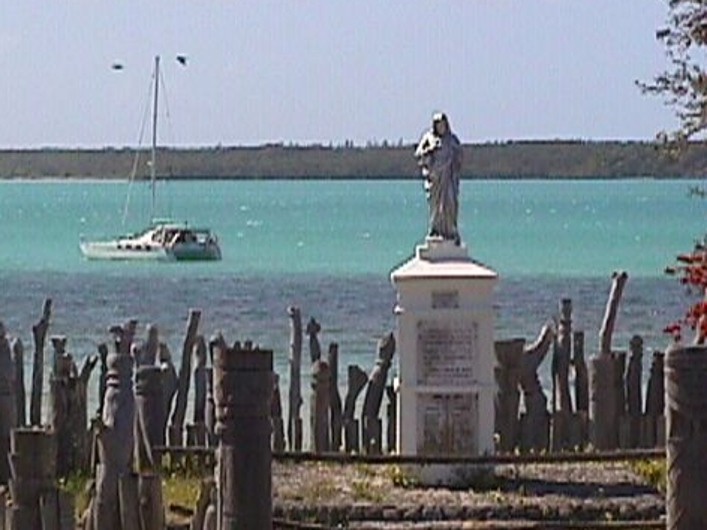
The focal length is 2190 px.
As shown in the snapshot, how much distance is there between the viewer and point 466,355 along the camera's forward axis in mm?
17706

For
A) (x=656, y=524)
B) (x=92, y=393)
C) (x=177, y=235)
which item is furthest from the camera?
(x=177, y=235)

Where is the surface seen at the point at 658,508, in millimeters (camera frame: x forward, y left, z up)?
(16254, -2258, -1803)

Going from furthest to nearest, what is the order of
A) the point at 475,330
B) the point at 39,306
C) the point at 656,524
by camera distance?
the point at 39,306 > the point at 475,330 > the point at 656,524

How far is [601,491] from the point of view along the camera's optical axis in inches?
670

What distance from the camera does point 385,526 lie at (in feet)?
51.6

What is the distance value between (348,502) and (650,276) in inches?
1875

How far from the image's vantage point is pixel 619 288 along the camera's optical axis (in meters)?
23.0

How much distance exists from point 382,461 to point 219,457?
2.01 m

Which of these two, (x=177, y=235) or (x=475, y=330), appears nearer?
(x=475, y=330)

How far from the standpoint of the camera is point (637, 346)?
2080 centimetres

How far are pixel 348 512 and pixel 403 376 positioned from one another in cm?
186

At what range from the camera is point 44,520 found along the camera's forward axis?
13183mm

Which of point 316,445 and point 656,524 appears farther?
point 316,445

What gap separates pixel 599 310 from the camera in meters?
49.0

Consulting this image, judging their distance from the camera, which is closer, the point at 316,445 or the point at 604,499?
the point at 604,499

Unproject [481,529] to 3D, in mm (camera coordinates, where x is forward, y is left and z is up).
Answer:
(14278, -833, -1719)

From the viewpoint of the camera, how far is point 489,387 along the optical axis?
58.2 ft

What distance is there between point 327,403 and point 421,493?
125 inches

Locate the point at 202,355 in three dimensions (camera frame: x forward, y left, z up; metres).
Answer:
(20.83, 1.43, -0.86)

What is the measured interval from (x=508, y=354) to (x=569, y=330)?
160 cm

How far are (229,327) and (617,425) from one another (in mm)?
25920

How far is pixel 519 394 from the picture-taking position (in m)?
20.0
